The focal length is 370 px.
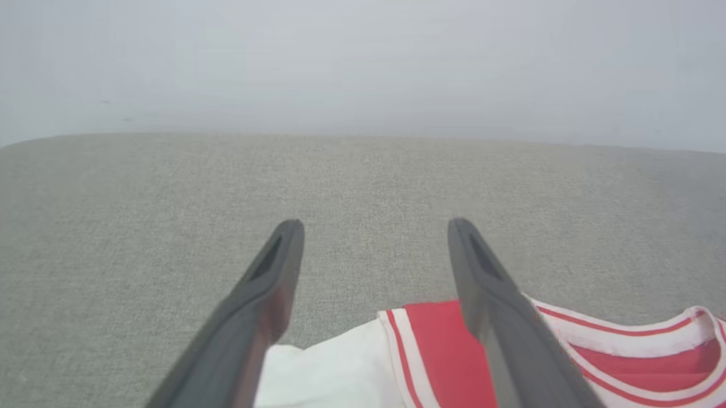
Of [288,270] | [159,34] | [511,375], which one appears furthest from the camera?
[159,34]

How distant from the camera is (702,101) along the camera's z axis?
0.588 m

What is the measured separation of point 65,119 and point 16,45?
11.7cm

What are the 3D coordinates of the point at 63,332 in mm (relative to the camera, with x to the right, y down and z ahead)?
(-179, 77, 223)

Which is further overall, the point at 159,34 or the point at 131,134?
the point at 159,34

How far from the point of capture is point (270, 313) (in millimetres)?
81

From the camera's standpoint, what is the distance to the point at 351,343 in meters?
0.220

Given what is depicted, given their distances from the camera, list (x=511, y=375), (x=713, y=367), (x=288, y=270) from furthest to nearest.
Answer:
(x=713, y=367) > (x=288, y=270) > (x=511, y=375)

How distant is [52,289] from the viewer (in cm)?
24.5

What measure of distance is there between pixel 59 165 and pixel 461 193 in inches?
14.86

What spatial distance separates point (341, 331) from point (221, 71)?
1.492 feet

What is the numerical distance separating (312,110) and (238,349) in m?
0.543

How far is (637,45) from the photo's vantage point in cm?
52.4

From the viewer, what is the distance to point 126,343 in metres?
0.220

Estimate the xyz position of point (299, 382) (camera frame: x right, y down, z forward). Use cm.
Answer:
(-3.5, 9.8, 20.2)

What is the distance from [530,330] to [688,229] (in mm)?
366

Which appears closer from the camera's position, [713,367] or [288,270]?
[288,270]

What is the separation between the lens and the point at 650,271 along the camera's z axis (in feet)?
0.900

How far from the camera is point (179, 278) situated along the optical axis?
25.4 centimetres

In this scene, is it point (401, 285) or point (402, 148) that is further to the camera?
point (402, 148)

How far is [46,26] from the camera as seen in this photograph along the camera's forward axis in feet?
1.623

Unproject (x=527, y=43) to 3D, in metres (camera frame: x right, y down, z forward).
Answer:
(0.240, -0.236, 0.519)

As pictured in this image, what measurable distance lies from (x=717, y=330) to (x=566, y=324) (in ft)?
0.363
